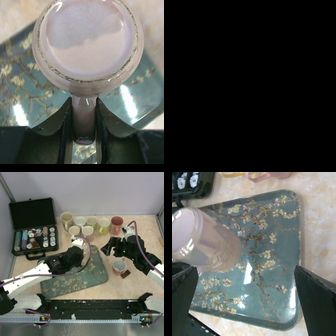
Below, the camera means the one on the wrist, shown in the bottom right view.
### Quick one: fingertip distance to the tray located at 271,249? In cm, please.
~23.7 centimeters

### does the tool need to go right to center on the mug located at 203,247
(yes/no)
no

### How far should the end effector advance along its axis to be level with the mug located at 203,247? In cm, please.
~6.7 centimeters

